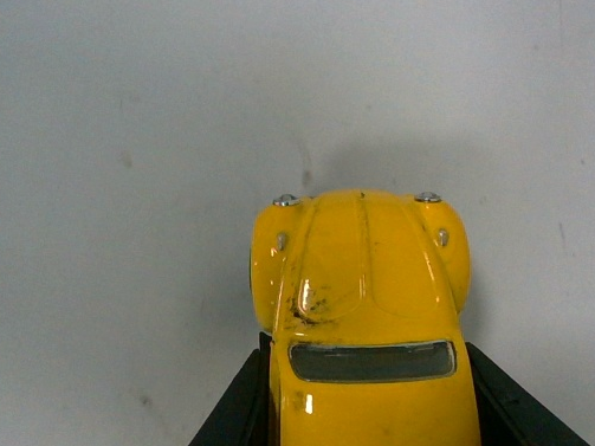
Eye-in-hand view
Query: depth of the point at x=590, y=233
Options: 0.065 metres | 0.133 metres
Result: 0.133 metres
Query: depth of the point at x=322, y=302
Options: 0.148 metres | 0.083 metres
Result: 0.083 metres
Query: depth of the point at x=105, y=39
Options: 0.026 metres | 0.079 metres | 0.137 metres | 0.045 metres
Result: 0.137 metres
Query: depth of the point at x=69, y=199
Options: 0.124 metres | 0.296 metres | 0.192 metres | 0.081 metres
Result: 0.124 metres
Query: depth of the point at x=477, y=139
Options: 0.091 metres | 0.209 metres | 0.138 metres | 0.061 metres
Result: 0.138 metres
